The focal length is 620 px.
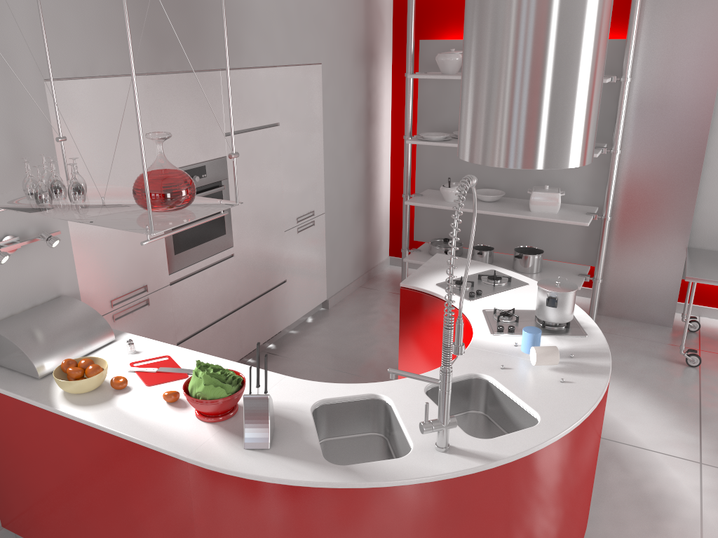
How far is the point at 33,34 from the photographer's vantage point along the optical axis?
2632mm

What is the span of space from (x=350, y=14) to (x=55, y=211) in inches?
138

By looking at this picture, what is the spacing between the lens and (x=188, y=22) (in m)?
3.42

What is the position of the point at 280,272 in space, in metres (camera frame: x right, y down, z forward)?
(-0.59, 0.02, 4.65)

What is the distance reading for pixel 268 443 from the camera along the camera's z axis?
6.96 ft

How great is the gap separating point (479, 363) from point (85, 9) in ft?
7.82

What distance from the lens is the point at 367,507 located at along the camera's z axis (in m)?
1.99

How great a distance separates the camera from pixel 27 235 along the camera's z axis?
9.03ft

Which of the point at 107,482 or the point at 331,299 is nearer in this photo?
the point at 107,482

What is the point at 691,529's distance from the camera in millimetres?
2957

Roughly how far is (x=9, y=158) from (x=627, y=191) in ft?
13.9

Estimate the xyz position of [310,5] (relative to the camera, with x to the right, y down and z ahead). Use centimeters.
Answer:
(-34, -189, 446)

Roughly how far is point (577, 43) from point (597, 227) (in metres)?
2.82

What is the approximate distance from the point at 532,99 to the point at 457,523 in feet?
5.68

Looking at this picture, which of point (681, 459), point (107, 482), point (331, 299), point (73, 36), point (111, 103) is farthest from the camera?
point (331, 299)

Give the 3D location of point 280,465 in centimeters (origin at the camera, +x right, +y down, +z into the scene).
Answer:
(-26, 64, 204)

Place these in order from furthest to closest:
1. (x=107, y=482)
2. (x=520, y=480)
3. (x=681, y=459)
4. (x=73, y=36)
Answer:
(x=681, y=459), (x=73, y=36), (x=107, y=482), (x=520, y=480)

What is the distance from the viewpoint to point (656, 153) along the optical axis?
470 centimetres

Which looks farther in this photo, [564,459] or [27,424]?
[27,424]

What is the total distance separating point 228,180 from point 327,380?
150 centimetres

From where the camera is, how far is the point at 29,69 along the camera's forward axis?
264 centimetres

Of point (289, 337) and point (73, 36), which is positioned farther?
point (289, 337)

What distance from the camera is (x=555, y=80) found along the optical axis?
8.61ft
